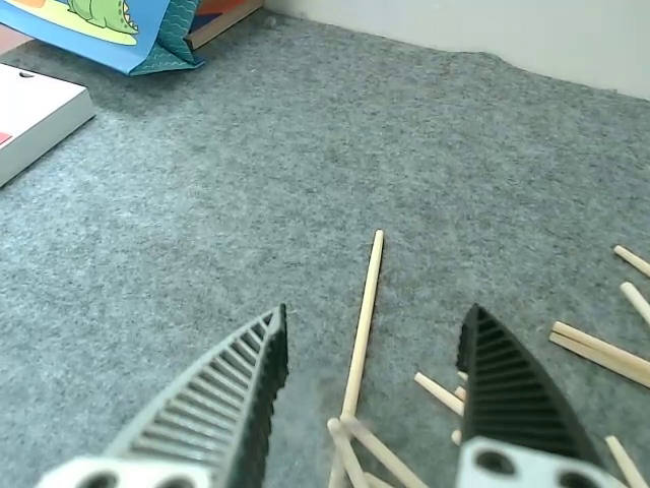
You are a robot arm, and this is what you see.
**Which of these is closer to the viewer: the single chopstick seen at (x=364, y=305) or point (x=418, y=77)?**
Closer: the single chopstick seen at (x=364, y=305)

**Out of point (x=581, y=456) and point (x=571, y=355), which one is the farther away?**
Point (x=571, y=355) is further away.

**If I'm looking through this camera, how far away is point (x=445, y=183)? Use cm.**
That's 30.0 centimetres.

